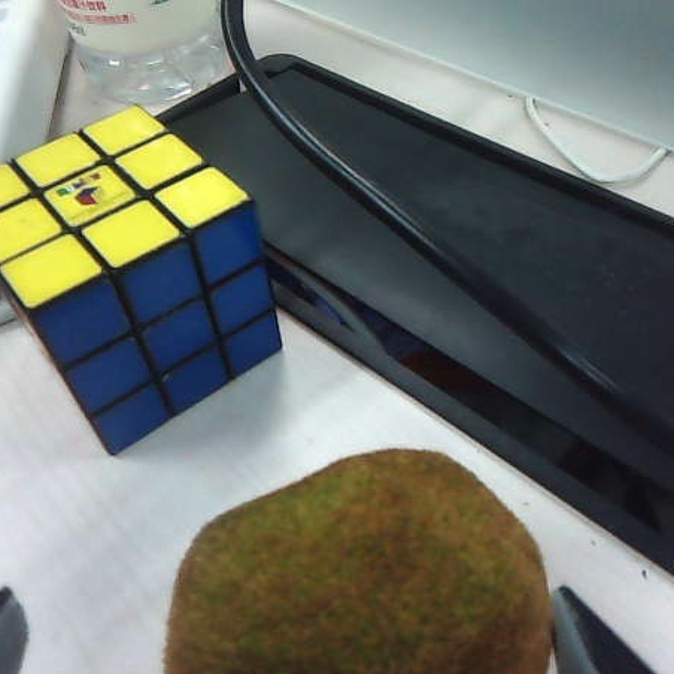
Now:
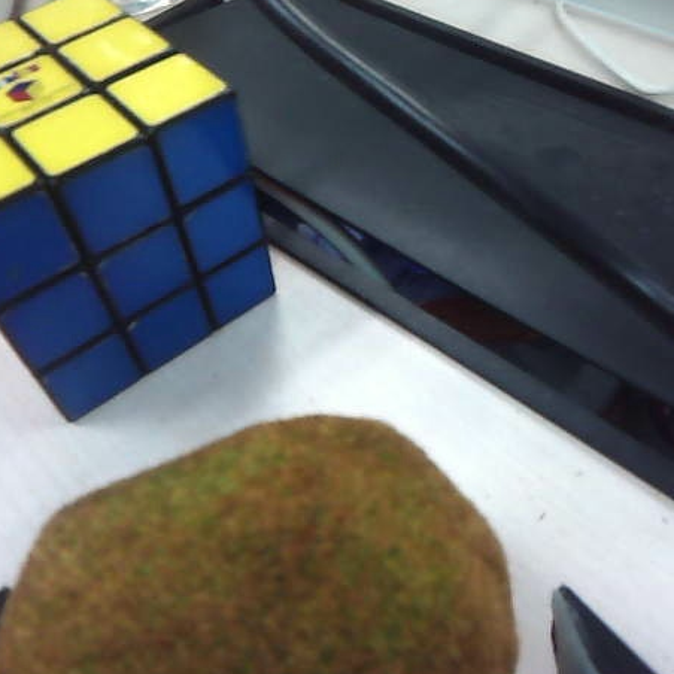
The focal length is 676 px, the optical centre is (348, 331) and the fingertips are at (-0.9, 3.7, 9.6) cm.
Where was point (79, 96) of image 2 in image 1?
[133, 201]
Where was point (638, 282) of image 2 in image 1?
[568, 355]
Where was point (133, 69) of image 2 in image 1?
[174, 179]
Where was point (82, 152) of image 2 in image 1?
[137, 248]
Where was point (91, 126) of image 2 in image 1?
[143, 226]
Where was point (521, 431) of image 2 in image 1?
[480, 467]
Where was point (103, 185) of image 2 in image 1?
[152, 273]
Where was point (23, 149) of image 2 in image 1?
[91, 245]
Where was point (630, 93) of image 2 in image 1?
[585, 181]
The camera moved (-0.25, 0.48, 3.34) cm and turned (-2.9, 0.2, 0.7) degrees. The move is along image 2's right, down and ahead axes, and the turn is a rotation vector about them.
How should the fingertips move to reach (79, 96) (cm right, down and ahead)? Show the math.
In image 1: (133, 201)
Lens distortion: small
With the camera's turn undone = (133, 201) rotated by (2.9, -0.2, -0.7) degrees = (126, 168)
Disparity in y = 168 - 96 = 72 px
Pixels from centre = 168 - 331 = -163 px
Depth = (focal length * move down - pixels from centre * move ahead) / disparity = (676 * 0.48 - (-163) * 3.34) / 72 = (324.48 - (-544.42)) / 72 = 868.9 / 72 = 12.1 cm
Right of the camera = (x - centre x) * depth / focal length = (79 - 348) * 12.1 / 676 = -4.8 cm
Down from the camera = (y - centre y) * depth / focal length = (96 - 331) * 12.1 / 676 = -4.2 cm
Offset = (right, down, depth) - fingertips = (-4.8, -4.2, 12.1) - (-0.9, 3.7, 9.6) = (-3.9, -7.9, 2.5) cm
Between the fingers? no
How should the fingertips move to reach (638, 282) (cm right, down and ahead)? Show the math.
In image 1: (568, 355)
Lens distortion: small
With the camera's turn undone = (568, 355) rotated by (2.9, -0.2, -0.7) degrees = (565, 318)
Disparity in x = 565 - 638 = -73 px
Pixels from centre = 565 - 348 = 217 px
Depth = (focal length * move right - pixels from centre * move ahead) / disparity = (676 * (-0.25) - 217 * 3.34) / (-73) = (-169 - 724.78) / (-73) = -893.78 / (-73) = 12.2 cm
Right of the camera = (x - centre x) * depth / focal length = (638 - 348) * 12.2 / 676 = 5.2 cm
Down from the camera = (y - centre y) * depth / focal length = (282 - 331) * 12.2 / 676 = -0.9 cm
Offset = (right, down, depth) - fingertips = (5.2, -0.9, 12.2) - (-0.9, 3.7, 9.6) = (6.1, -4.6, 2.6) cm
Between the fingers? no
